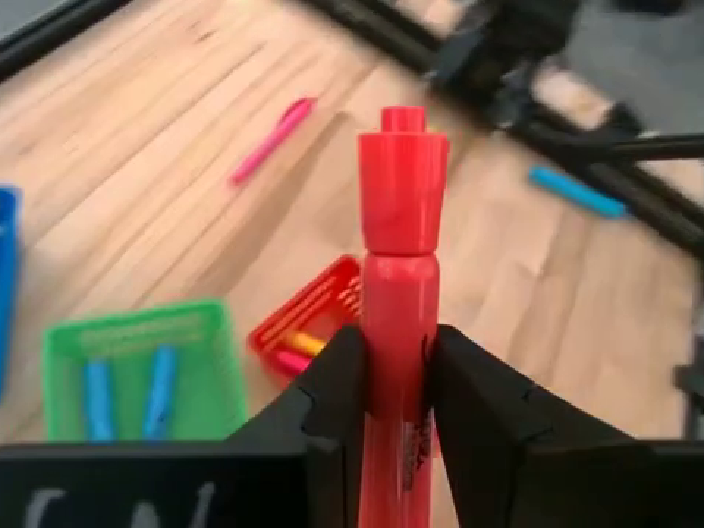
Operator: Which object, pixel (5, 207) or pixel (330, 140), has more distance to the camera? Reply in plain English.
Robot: That would be pixel (330, 140).
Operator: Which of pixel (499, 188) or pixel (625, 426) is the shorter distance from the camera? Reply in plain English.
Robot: Pixel (625, 426) is in front.
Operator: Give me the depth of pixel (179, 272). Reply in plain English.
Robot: About 15.5 inches from the camera.
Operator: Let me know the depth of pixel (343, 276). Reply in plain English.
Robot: Roughly 15.3 inches from the viewpoint.
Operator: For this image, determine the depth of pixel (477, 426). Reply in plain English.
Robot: The depth is 2.9 inches.
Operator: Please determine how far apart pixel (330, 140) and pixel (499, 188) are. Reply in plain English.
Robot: About 7.9 inches.
